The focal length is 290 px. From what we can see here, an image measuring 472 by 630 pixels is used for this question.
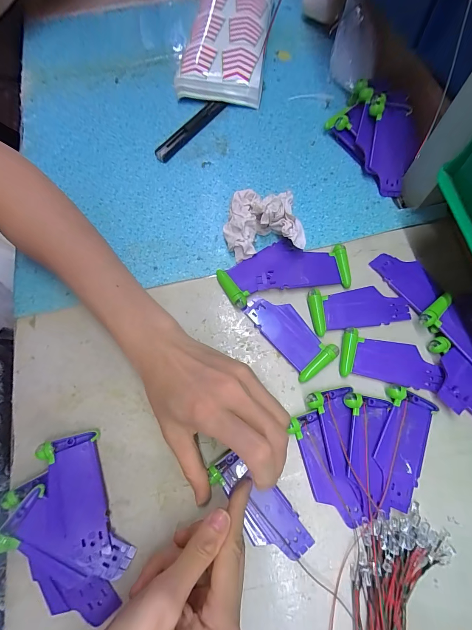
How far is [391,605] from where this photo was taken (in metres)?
0.182

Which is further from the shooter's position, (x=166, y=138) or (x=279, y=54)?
(x=279, y=54)

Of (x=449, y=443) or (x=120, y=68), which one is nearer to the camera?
(x=449, y=443)

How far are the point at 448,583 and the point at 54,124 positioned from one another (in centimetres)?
58.2

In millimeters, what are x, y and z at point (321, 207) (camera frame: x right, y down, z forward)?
(92, -113, 313)

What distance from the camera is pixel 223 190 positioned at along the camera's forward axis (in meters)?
0.324

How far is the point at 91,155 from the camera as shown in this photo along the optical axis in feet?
1.125

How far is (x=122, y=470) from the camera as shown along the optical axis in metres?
0.232

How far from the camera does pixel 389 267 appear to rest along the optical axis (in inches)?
11.12

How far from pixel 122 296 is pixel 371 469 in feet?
0.792

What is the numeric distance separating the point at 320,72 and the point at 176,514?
518 millimetres

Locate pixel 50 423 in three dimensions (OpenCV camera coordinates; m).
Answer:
(-0.157, 0.093, 0.245)

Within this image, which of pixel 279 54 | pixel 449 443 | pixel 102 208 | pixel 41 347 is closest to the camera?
pixel 449 443

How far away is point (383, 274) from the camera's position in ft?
0.925

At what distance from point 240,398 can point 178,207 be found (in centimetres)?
22.2

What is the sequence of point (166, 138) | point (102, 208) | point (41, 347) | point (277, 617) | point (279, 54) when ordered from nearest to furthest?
point (277, 617) < point (41, 347) < point (102, 208) < point (166, 138) < point (279, 54)

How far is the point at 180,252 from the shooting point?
300 millimetres

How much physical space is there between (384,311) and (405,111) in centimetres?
21.6

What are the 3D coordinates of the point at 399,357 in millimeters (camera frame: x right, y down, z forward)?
(148, 39, 254)

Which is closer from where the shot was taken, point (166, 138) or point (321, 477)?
point (321, 477)

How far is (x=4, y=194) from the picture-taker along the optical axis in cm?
24.1

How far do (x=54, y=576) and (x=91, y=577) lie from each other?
0.081 feet

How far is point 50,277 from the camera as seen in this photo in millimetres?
292
